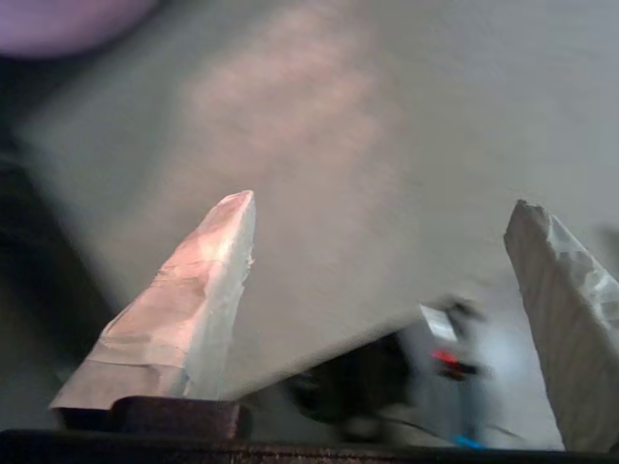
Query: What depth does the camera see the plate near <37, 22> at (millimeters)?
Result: approx. 215mm
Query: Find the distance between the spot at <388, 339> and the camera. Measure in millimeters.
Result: approx. 298mm
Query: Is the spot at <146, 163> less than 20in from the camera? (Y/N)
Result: Y
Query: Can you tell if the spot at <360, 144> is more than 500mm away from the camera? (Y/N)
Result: N
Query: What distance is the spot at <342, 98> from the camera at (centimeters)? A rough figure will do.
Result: approx. 26cm
